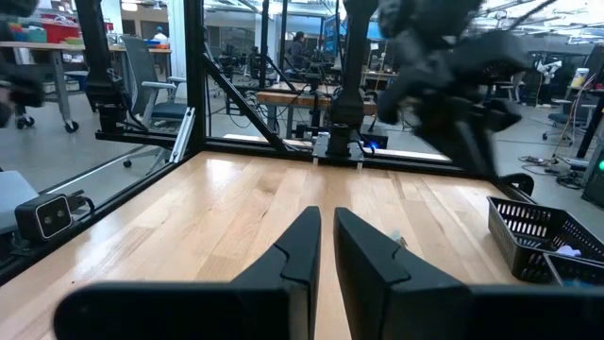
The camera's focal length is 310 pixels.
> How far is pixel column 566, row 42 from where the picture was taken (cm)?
~419 centimetres
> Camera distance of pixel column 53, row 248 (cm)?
~37 centimetres
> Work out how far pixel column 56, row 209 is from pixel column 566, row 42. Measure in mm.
~5813 millimetres
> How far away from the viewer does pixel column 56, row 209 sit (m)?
~0.38 metres
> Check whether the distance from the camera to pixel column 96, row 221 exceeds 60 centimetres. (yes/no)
No
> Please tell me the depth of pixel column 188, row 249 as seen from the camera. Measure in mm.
~394 millimetres
